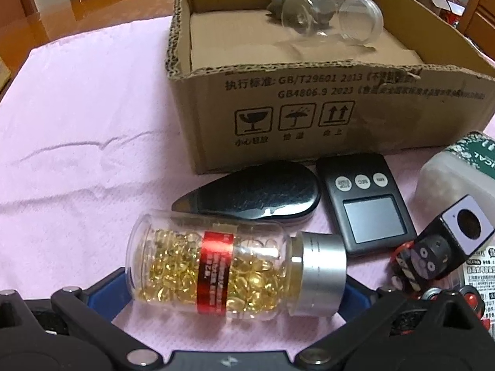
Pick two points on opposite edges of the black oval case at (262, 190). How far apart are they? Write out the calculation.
True size ≈ 7.1 cm
Edge pixels: (198, 188), (320, 193)
Size in the image = √((320 - 198)² + (193 - 188)²) = 122 px
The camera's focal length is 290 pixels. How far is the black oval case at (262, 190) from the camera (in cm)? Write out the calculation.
Depth = focal length × true size / size in the image = 290 × 7.1 / 122 = 16.9 cm
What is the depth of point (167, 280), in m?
0.119
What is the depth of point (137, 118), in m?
0.216
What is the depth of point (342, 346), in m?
0.063
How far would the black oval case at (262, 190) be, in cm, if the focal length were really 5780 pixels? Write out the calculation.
Depth = focal length × true size / size in the image = 5780 × 7.1 / 122 = 336.4 cm
